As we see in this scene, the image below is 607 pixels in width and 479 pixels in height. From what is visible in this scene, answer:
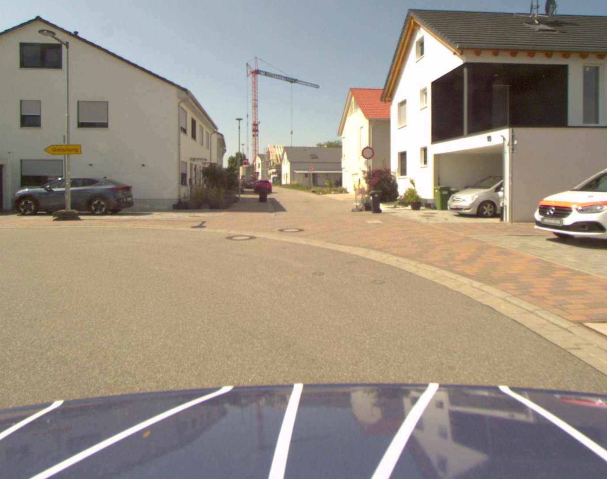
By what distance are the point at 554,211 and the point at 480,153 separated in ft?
29.4

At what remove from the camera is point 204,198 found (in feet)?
67.9

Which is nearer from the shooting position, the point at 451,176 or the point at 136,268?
the point at 136,268

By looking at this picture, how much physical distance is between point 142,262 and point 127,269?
49cm

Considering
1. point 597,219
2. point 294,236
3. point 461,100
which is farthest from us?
point 461,100

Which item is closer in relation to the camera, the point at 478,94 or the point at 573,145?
the point at 573,145

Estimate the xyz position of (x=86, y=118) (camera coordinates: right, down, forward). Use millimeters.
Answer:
(-10500, -5891, 18660)

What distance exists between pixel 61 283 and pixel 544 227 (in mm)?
9291

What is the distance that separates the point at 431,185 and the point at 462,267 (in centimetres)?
1198

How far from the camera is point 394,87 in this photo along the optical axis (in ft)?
74.4

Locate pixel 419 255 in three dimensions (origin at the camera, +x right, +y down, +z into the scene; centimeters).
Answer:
(239, 27, 834)

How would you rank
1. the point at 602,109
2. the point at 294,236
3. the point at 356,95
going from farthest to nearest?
the point at 356,95 → the point at 602,109 → the point at 294,236

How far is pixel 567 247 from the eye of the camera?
8815mm

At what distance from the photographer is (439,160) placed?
18.2m

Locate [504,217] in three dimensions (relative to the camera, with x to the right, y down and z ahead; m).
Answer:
(6.43, -0.75, 12.77)

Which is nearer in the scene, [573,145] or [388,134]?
[573,145]

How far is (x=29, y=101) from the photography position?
718 inches

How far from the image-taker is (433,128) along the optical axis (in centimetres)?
1793

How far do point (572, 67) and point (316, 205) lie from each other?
14056 mm

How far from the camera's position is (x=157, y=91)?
61.5 ft

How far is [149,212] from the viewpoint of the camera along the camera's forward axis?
61.6 feet

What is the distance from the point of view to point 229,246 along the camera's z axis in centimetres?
992

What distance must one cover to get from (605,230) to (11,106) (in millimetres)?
23025
